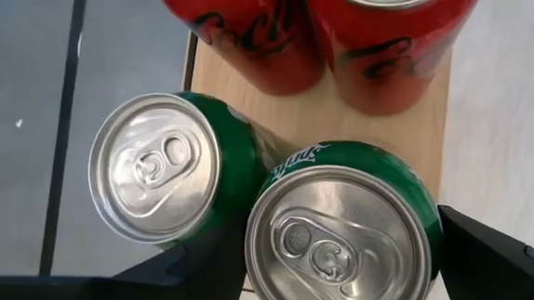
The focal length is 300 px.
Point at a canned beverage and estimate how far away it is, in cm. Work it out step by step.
Location: (344, 232)
Edges: (246, 237), (441, 237)
Size in the image = 441 - 246 = 195 px
Physical size ≈ 5.6 cm
Depth = focal length * physical size / size in the image = 300 * 5.6 / 195 = 8.6 cm
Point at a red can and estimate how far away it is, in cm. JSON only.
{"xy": [257, 31], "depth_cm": 13.4}
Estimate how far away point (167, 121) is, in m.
0.095
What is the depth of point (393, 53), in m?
0.113
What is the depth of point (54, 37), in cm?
142.1
